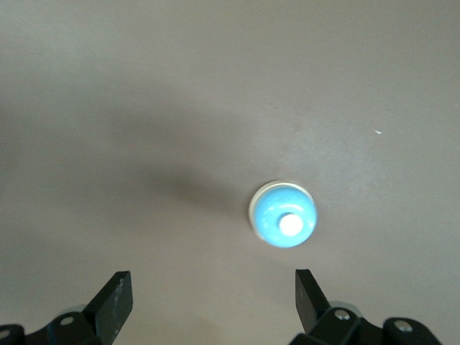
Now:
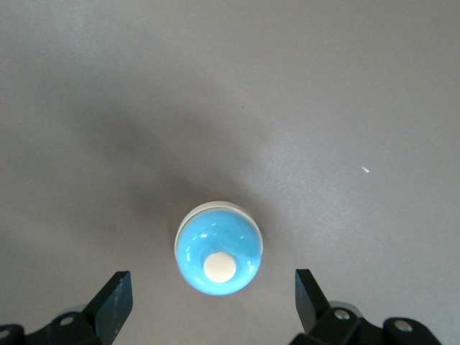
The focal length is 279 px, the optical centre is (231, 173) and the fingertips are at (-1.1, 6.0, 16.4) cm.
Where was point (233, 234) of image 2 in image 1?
[293, 201]
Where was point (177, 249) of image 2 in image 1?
[255, 221]
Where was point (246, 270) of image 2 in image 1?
[309, 224]
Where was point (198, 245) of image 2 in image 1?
[271, 215]
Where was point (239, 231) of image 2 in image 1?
[297, 198]
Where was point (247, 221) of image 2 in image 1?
[299, 190]
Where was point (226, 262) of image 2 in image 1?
[295, 221]
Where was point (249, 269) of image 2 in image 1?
[310, 223]
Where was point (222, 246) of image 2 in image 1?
[288, 211]
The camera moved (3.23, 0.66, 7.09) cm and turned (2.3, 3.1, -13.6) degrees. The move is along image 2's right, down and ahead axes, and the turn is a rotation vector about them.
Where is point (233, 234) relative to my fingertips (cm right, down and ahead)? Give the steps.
In image 1: (293, 201)
Lens distortion: small
Without the rotation = (293, 201) rotated by (-2.3, -3.1, 13.6) degrees = (268, 224)
Parallax in x = 268 - 233 = 35 px
Pixels from centre = 268 - 231 = 37 px
Depth = (focal length × move right - pixels from centre × move ahead) / parallax = (279 × 3.23 - 37 × 7.09) / 35 = (901.17 - 262.33) / 35 = 638.84 / 35 = 18.3 cm
Right of the camera = (x - centre x) × depth / focal length = (233 - 231) × 18.3 / 279 = 0.1 cm
Down from the camera = (y - centre y) × depth / focal length = (234 - 173) × 18.3 / 279 = 4.0 cm
Offset = (right, down, depth) - fingertips = (0.1, 4.0, 18.3) - (-1.1, 6.0, 16.4) = (1.2, -2.0, 1.9) cm
Is that point where the fingertips would close? no
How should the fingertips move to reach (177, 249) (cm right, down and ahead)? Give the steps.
In image 1: (255, 221)
Lens distortion: small
Without the rotation = (255, 221) rotated by (-2.3, -3.1, 13.6) degrees = (227, 235)
Parallax in x = 227 - 177 = 50 px
Pixels from centre = 227 - 231 = -4 px
Depth = (focal length × move right - pixels from centre × move ahead) / parallax = (279 × 3.23 - (-4) × 7.09) / 50 = (901.17 - (-28.36)) / 50 = 929.53 / 50 = 18.6 cm
Right of the camera = (x - centre x) × depth / focal length = (177 - 231) × 18.6 / 279 = -3.6 cm
Down from the camera = (y - centre y) × depth / focal length = (249 - 173) × 18.6 / 279 = 5.1 cm
Offset = (right, down, depth) - fingertips = (-3.6, 5.1, 18.6) - (-1.1, 6.0, 16.4) = (-2.5, -0.9, 2.2) cm
Is that point where the fingertips would close? no
